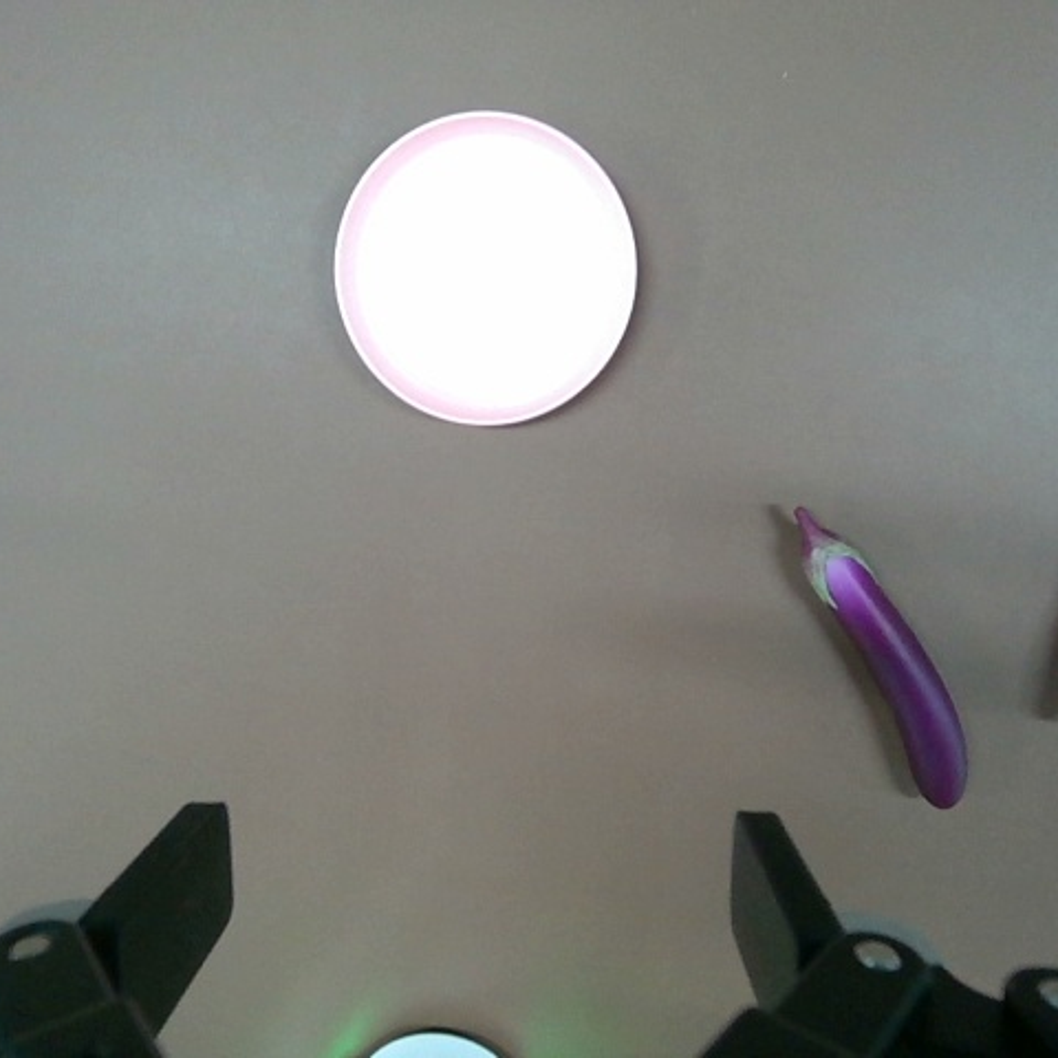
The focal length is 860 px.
(1) Someone sharing the camera's viewpoint is told to glance toward the purple eggplant. With 12 o'clock straight ahead, should they glance nearer 3 o'clock or 9 o'clock?
Solution: 3 o'clock
(2) Would a gripper starting at the left edge of the image have less or more risk of hitting the purple eggplant than one at the right edge?
Solution: less
